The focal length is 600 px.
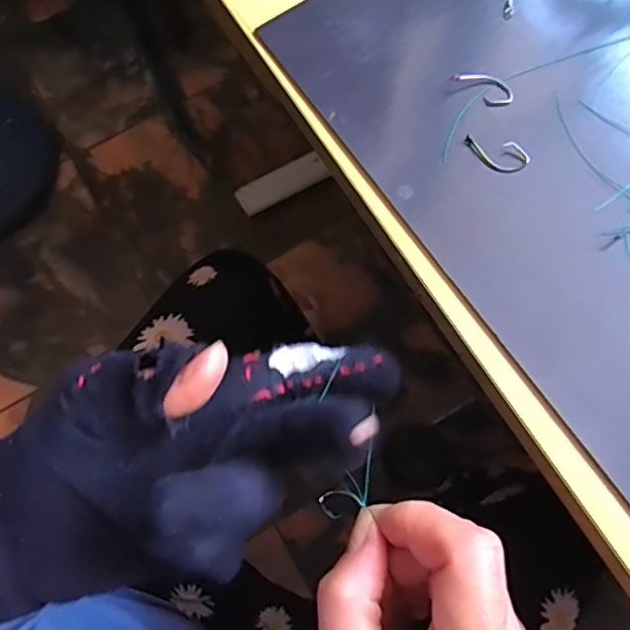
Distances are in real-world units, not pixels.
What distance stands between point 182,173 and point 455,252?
102.8 centimetres

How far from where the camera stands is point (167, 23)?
1251mm

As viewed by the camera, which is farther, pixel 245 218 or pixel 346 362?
pixel 245 218

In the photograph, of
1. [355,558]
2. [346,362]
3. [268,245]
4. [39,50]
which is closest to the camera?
[355,558]

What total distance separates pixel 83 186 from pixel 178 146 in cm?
19.9

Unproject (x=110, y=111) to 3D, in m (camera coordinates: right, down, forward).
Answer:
(-0.416, -0.414, 1.212)

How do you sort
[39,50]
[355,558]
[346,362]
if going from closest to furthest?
1. [355,558]
2. [346,362]
3. [39,50]

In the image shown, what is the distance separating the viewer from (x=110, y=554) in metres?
0.22

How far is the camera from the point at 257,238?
1.11m

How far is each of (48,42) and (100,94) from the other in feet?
0.63

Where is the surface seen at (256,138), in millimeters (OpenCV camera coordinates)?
(-116, -347, 1168)

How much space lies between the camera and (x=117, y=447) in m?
0.22

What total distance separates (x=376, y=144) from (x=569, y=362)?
0.11m

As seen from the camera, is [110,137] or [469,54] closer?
[469,54]

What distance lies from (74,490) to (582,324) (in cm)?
19.3

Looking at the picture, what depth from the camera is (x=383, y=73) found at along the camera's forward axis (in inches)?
9.59

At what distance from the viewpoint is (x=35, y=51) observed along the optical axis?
50.08 inches

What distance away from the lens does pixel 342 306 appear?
1.08m

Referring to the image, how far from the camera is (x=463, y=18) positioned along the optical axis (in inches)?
9.75

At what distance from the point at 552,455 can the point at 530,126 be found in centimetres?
12.5

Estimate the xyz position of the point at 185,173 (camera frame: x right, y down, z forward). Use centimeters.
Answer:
(-25.3, -27.7, 116.7)

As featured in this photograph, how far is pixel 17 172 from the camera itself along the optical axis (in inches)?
45.63

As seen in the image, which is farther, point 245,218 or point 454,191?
point 245,218
